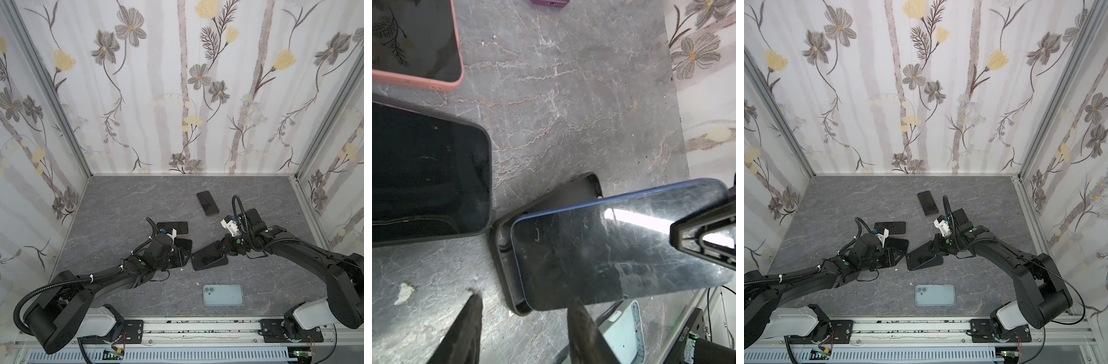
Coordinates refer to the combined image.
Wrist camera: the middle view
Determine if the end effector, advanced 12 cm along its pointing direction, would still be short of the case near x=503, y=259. no
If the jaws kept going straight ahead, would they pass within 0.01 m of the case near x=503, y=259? no
